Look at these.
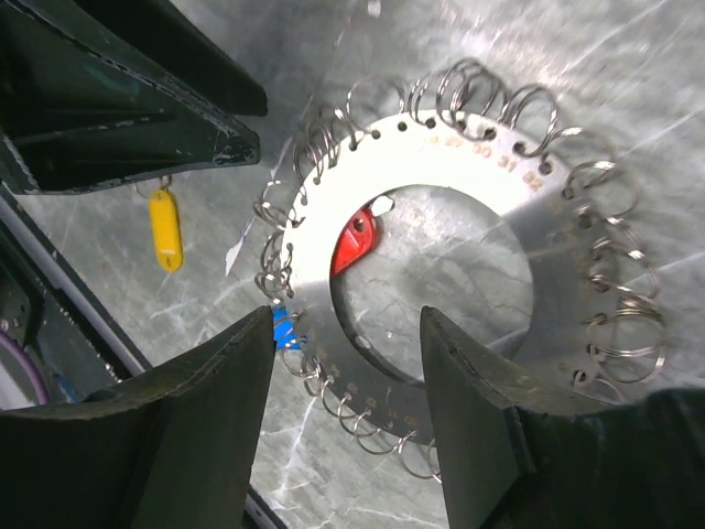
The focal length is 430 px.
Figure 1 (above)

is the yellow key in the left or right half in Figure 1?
Left

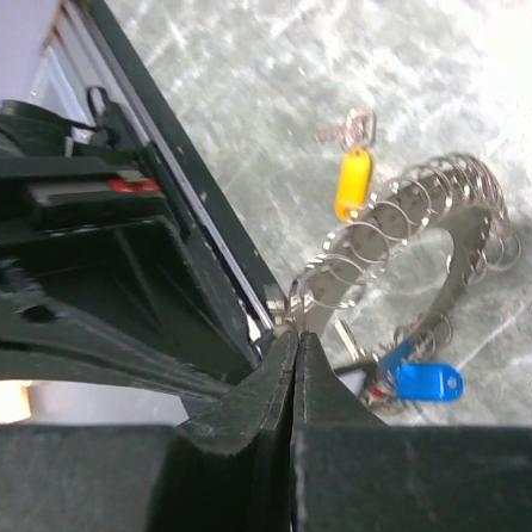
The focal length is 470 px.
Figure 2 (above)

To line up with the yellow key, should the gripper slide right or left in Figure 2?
Right

